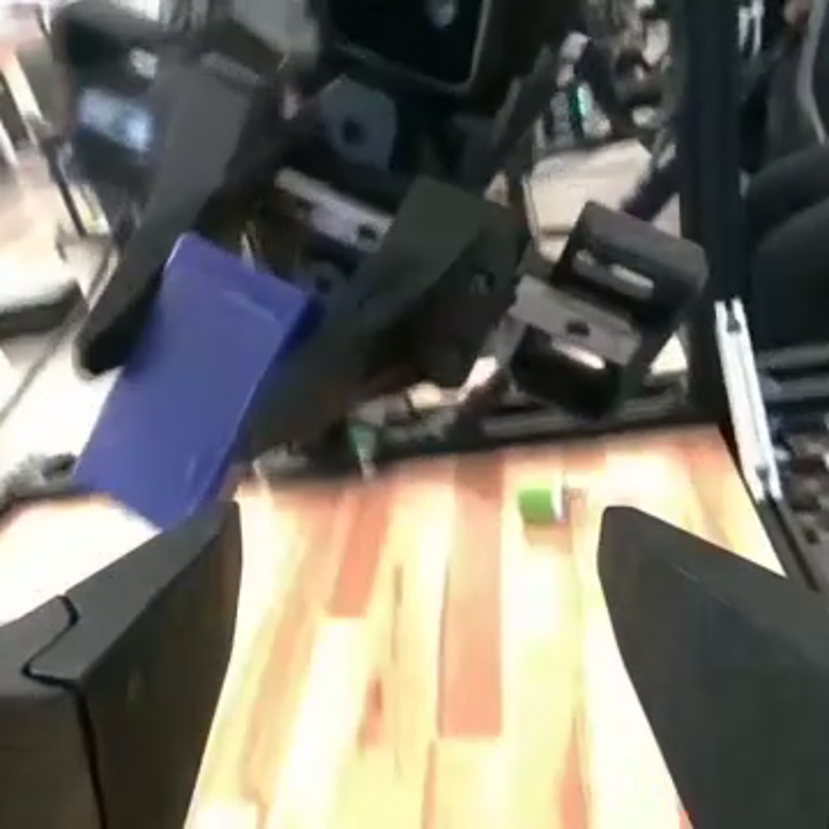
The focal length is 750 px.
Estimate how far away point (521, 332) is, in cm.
21.4
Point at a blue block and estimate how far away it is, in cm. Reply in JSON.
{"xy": [226, 321], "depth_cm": 15.6}
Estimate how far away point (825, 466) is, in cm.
65.3
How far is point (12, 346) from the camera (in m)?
4.107
